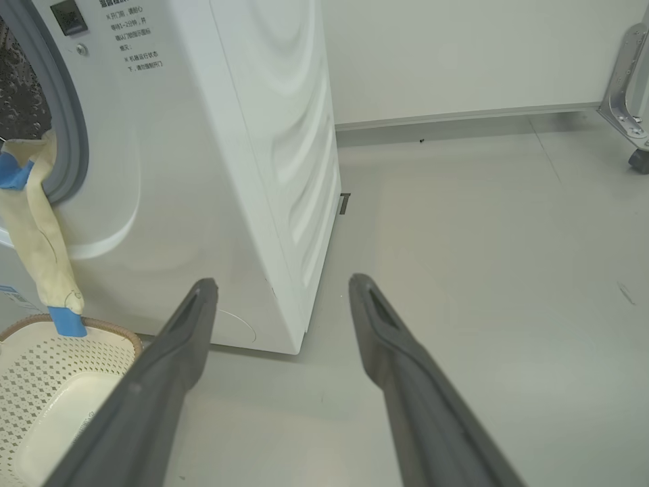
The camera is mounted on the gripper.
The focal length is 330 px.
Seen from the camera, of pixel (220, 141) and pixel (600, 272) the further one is pixel (600, 272).
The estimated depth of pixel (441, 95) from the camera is 33.3 in.
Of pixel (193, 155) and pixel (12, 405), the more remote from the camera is pixel (12, 405).
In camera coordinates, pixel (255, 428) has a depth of 17.9 in.
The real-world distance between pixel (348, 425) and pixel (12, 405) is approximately 20.9 in.
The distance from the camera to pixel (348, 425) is 17.6 in.
